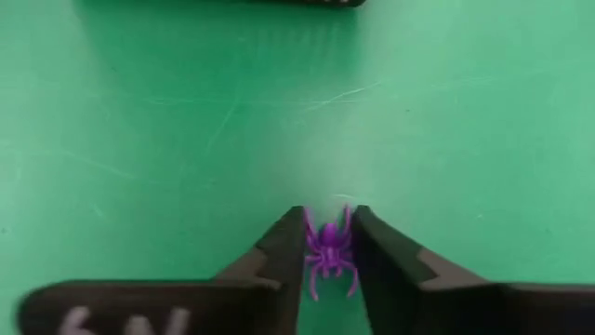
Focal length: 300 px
what is distance of the spot at column 561, row 60 to the camera
I need it in metres.

0.127 m

depth from camera for the spot at column 356, row 132
I need it in metres.

0.110 m

How far off is the spot at column 71, row 47 from whoever took this picture? I need it in metres.

0.109 m

